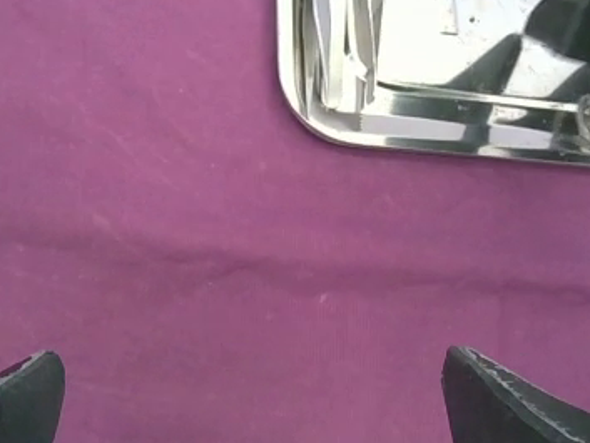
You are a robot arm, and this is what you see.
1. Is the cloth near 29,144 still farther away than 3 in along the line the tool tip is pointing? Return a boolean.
True
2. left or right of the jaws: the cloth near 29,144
Left.
